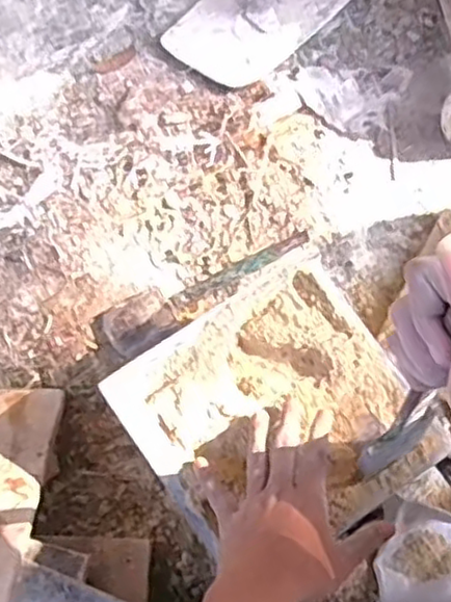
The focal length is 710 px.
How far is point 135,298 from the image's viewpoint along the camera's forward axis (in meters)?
0.81

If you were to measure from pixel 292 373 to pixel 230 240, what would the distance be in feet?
0.78

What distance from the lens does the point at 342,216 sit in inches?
32.95

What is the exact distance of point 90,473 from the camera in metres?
0.74

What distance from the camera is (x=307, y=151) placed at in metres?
0.87

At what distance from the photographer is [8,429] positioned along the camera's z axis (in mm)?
722

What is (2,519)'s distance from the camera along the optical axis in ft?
2.12

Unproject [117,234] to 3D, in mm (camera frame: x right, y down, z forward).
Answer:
(-120, -71, 849)

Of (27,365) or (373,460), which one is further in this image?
(27,365)

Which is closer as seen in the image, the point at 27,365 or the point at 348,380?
the point at 348,380

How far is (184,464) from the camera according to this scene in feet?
1.97

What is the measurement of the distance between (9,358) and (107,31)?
425 mm

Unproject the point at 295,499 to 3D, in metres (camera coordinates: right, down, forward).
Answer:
(0.053, 0.152, 0.527)

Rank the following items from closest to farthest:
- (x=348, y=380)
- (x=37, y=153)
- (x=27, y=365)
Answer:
1. (x=348, y=380)
2. (x=27, y=365)
3. (x=37, y=153)

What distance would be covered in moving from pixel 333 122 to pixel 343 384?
1.260 feet

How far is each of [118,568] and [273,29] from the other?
65.3 cm

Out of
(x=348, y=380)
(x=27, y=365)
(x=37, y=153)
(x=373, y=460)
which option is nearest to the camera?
(x=373, y=460)

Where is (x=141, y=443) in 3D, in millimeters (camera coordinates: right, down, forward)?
(-73, 125, 615)

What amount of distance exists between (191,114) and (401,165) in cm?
25.3

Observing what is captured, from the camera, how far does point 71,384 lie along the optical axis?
2.549 feet

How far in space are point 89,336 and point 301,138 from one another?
337mm

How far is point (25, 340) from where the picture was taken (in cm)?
80.5

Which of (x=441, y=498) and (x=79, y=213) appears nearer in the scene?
(x=441, y=498)
